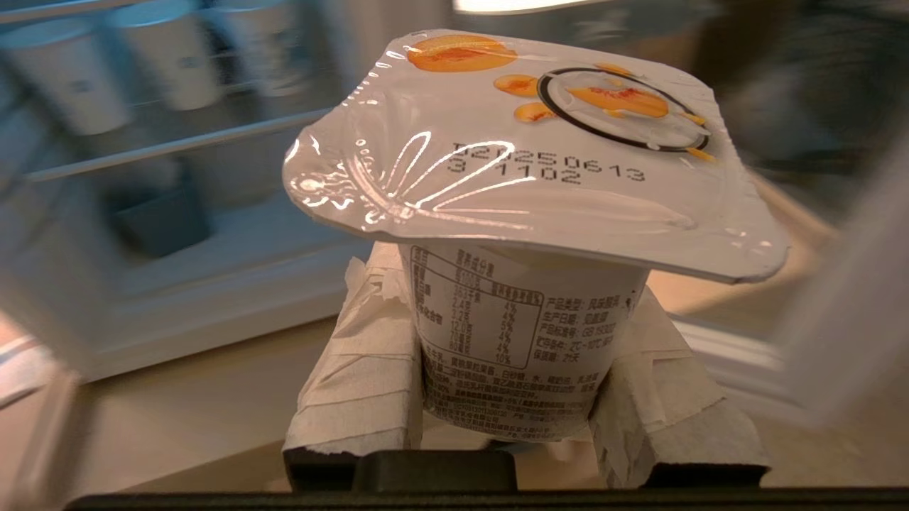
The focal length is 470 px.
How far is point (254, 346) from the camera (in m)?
0.504
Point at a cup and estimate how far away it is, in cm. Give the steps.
Location: (156, 23)
Opposite edges: (140, 65), (206, 43)
Apparent span = √((206 − 140)² + (65 − 43)²) = 70 px
True span ≈ 6.5 cm
Distance = focal length × true span ÷ apparent span = 470 × 6.5 ÷ 70 = 43.6 cm
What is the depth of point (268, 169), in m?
0.607
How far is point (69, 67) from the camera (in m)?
0.415
